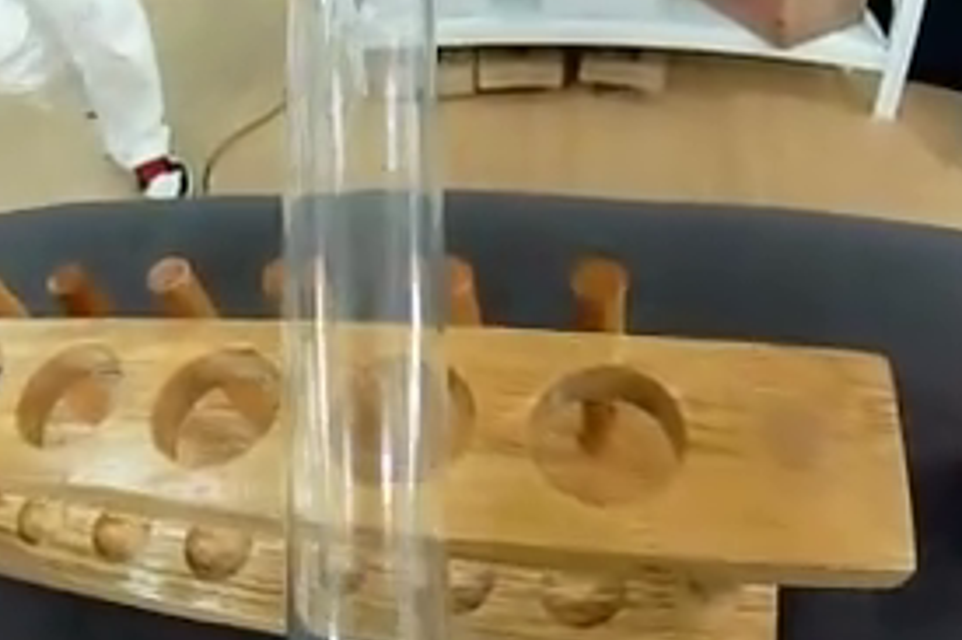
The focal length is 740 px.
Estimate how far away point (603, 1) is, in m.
1.193
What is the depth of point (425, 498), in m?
0.092
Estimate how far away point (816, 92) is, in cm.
126.5
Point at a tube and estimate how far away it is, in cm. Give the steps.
Pixel: (362, 208)
Edge pixels: (287, 567), (441, 565)
Span in pixels = sqrt((441 - 287)^2 + (567 - 565)^2) = 154 px
Real span ≈ 2.0 cm
Distance from the camera = focal length * real span / span in pixels = 740 * 2.0 / 154 = 9.6 cm
